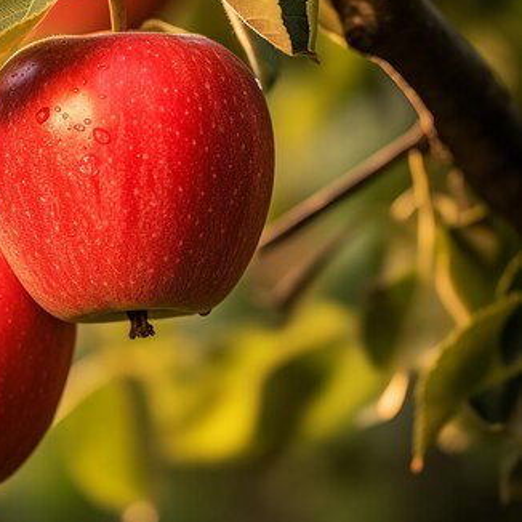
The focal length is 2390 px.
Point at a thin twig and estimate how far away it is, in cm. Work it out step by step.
Pixel: (341, 188)
Opposite edges: (258, 245), (423, 132)
Size in pixels = sqrt((423 - 258)^2 + (245 - 132)^2) = 200 px
Actual size ≈ 6.3 cm
Distance from the camera = focal length * actual size / size in pixels = 2390 * 6.3 / 200 = 75.3 cm
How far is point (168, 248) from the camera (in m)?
0.528
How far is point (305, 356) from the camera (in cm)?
84.2
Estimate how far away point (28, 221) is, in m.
0.537
